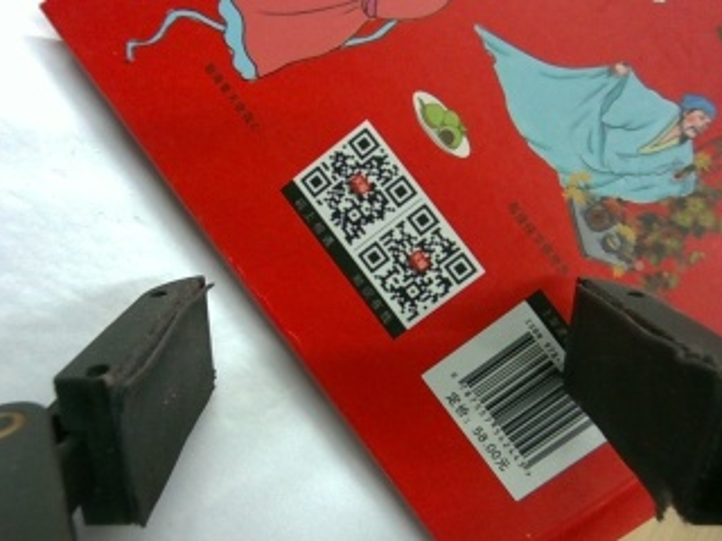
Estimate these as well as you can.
Estimate the distance between the camera and the spot at 483,158. A rough figure will do. Use a full sentence.
Answer: The spot at 483,158 appears at a camera distance of 0.10 m.
What's the length of the vector from the back cover at pixel 323,91 to the barcode at pixel 504,388? A rough figure will do. Use a full sentence.
Answer: The estimated distance from the barcode at pixel 504,388 to the back cover at pixel 323,91 is 0.07 m.
How far away does the back cover at pixel 323,91 sit from the point where this was shot? A rough figure will do. Use a full sentence.
Answer: In camera coordinates, the back cover at pixel 323,91 has a depth of 0.10 m.
Any idea how far the spot at 181,163 is from the spot at 612,382? A rough figure will do. Use a full sentence.
Answer: The segment joining the spot at 181,163 and the spot at 612,382 has a length of 0.09 m.
